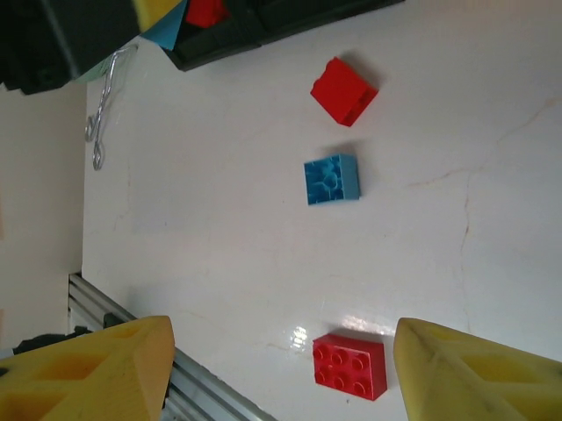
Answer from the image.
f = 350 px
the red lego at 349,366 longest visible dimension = 0.051 metres.
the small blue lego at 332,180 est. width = 0.038 metres.
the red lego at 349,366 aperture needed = 0.036 metres.
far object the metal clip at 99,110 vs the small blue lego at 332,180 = The metal clip.
